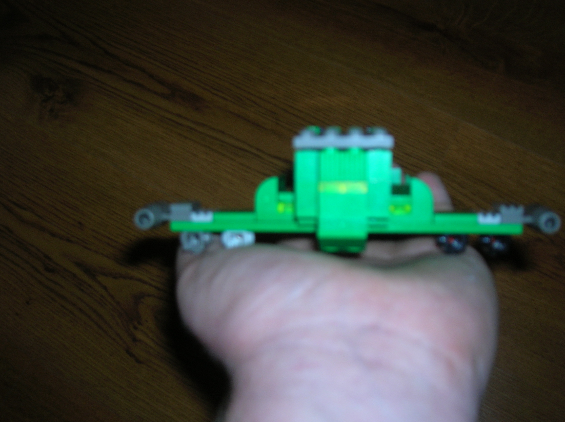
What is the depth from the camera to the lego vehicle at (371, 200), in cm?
24.1
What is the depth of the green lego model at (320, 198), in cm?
24.1
